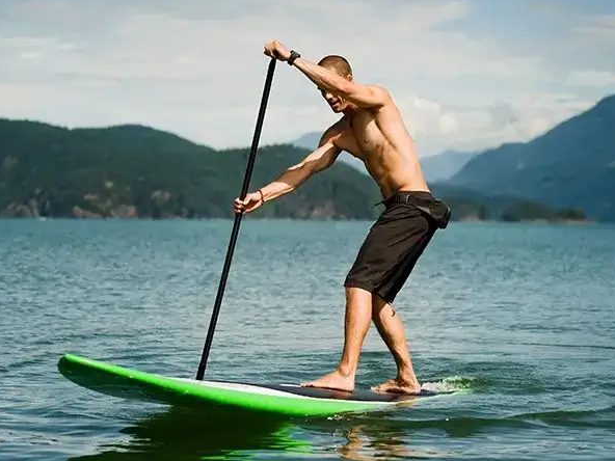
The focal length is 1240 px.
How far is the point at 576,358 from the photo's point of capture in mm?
16863

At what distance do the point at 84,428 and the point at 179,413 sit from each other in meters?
1.09

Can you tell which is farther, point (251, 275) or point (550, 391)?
point (251, 275)

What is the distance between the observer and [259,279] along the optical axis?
40.9m

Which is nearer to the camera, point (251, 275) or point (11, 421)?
point (11, 421)

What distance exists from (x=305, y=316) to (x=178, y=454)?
14848mm

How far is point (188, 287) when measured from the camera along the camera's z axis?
36.7 meters

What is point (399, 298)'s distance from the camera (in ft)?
103

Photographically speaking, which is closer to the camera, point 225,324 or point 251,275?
point 225,324

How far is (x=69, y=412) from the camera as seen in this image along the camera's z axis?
1172 cm

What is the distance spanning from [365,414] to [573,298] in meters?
22.2

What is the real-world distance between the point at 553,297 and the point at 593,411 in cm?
2159

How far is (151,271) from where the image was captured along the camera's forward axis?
157 feet

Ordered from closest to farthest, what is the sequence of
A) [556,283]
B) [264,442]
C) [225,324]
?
1. [264,442]
2. [225,324]
3. [556,283]

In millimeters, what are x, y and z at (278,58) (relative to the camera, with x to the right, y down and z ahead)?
(-247, -1485, 10744)

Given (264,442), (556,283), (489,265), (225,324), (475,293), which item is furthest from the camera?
(489,265)

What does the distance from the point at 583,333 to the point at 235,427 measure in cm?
1130

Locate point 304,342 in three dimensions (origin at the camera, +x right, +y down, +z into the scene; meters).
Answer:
(-0.04, 1.73, 19.18)

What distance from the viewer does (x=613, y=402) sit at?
40.9 feet

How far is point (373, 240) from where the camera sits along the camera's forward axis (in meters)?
11.5

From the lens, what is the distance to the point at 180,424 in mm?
11243

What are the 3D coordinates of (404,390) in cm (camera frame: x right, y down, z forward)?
(96, 158, 1218)

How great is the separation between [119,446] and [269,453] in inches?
48.5
